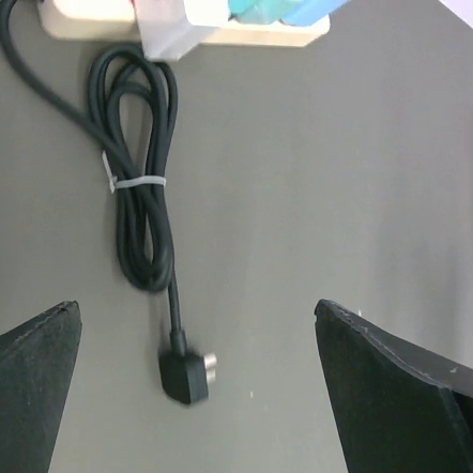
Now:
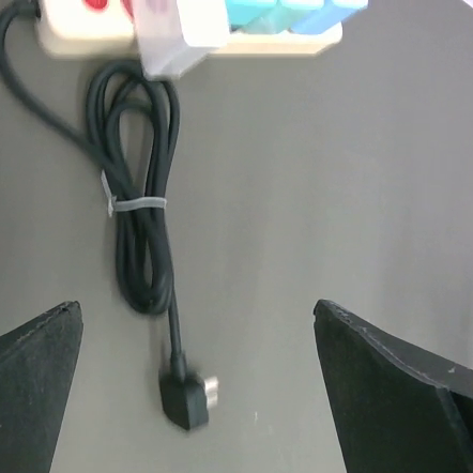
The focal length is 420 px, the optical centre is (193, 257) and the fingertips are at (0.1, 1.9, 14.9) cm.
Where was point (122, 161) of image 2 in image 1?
[123, 141]
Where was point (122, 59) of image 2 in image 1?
[123, 43]
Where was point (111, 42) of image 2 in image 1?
[112, 25]
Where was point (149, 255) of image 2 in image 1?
[149, 231]
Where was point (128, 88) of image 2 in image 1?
[128, 71]
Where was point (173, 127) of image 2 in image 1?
[172, 108]
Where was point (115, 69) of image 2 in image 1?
[115, 52]
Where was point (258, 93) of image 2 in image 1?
[250, 81]
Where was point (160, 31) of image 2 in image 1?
[161, 14]
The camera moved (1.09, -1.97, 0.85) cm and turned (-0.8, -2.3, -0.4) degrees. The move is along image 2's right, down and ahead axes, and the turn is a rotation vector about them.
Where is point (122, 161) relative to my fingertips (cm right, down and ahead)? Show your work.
In image 1: (123, 141)
Lens distortion: small
Without the rotation = (123, 141) rotated by (0.8, 2.3, 0.4) degrees = (141, 135)
Shift in y = 135 - 161 = -26 px
Pixels from centre = 135 - 257 = -122 px
Depth = (focal length * move down - pixels from centre * move ahead) / shift = (420 * (-1.97) - (-122) * 0.85) / (-26) = (-827.4 - (-103.7)) / (-26) = -723.7 / (-26) = 27.8 cm
Right of the camera = (x - centre x) * depth / focal length = (122 - 193) * 27.8 / 420 = -4.7 cm
Down from the camera = (y - centre y) * depth / focal length = (161 - 257) * 27.8 / 420 = -6.4 cm
Offset = (right, down, depth) - fingertips = (-4.7, -6.4, 27.8) - (0.1, 1.9, 14.9) = (-4.8, -8.3, 12.9) cm
Between the fingers? no
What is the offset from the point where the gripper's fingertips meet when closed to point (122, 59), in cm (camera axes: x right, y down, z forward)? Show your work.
In image 1: (123, 43)
Lens distortion: small
Without the rotation = (123, 43) rotated by (0.8, 2.3, 0.4) degrees = (141, 36)
Shift in y = 36 - 59 = -23 px
Pixels from centre = 36 - 257 = -221 px
Depth = (focal length * move down - pixels from centre * move ahead) / shift = (420 * (-1.97) - (-221) * 0.85) / (-23) = (-827.4 - (-187.85)) / (-23) = -639.55 / (-23) = 27.8 cm
Right of the camera ~ -4.8 cm
Down from the camera ~ -13.3 cm
Offset = (right, down, depth) - fingertips = (-4.8, -13.3, 27.8) - (0.1, 1.9, 14.9) = (-4.9, -15.2, 12.9) cm
Between the fingers? no
